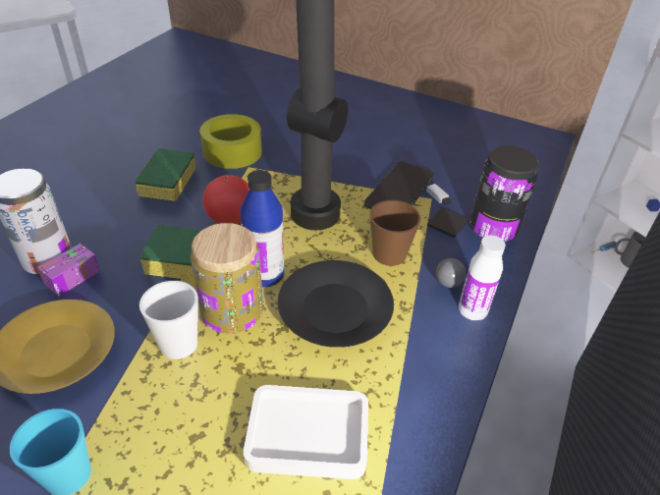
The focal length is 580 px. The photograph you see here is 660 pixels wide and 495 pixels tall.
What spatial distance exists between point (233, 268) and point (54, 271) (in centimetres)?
28.0

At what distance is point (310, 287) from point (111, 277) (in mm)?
287

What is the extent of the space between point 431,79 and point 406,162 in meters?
0.294

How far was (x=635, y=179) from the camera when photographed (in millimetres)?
1852

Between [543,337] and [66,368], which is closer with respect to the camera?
[66,368]

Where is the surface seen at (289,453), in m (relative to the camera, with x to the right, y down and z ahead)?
(-0.045, 0.230, 0.647)

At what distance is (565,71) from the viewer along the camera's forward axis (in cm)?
111.7

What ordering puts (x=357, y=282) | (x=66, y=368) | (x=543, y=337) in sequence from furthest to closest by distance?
(x=543, y=337) > (x=357, y=282) > (x=66, y=368)

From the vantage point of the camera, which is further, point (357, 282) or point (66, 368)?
point (357, 282)

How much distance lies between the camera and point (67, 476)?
1.905ft

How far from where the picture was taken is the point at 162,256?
2.698ft

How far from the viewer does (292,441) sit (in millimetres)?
657

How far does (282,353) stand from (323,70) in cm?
37.2

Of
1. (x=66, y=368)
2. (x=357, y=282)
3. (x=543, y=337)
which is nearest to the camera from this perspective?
(x=66, y=368)

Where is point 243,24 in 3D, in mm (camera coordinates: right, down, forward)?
(-208, -536, 1395)

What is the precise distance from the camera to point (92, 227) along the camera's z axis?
91.8cm

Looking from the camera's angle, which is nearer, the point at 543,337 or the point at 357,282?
the point at 357,282

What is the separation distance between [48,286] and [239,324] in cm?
28.3

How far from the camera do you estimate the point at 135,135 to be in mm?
1116

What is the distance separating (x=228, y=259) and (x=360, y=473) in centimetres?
28.5

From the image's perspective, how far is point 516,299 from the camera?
32.90 inches

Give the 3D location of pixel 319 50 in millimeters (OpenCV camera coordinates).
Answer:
(-13, -249, 732)

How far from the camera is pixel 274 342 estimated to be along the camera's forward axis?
30.04 inches
